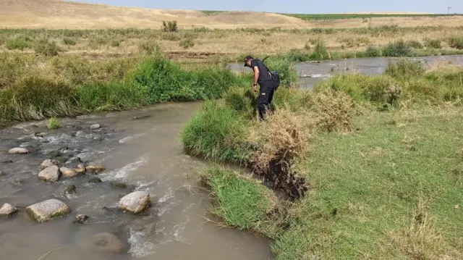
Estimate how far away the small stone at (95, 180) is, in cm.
763.1
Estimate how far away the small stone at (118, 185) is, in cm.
747.9
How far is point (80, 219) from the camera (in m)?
6.160
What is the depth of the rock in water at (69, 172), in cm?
791.4
